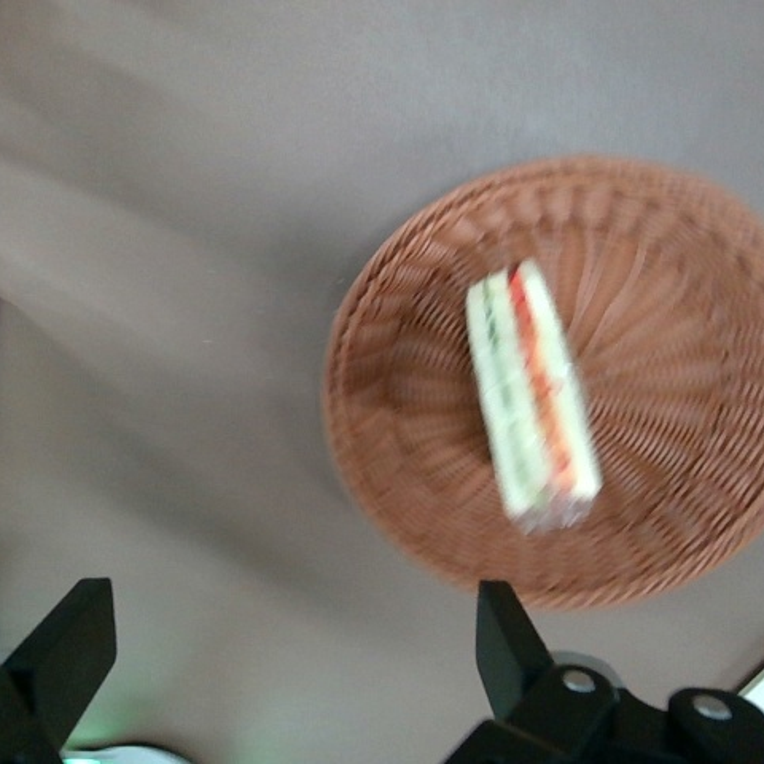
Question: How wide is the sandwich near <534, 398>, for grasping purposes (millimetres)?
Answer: Around 54 millimetres, I'd say.

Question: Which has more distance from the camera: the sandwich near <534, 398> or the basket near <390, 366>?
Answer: The basket is further.

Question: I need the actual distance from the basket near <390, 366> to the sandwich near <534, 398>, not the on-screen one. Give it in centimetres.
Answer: It comes to 11.9 centimetres.

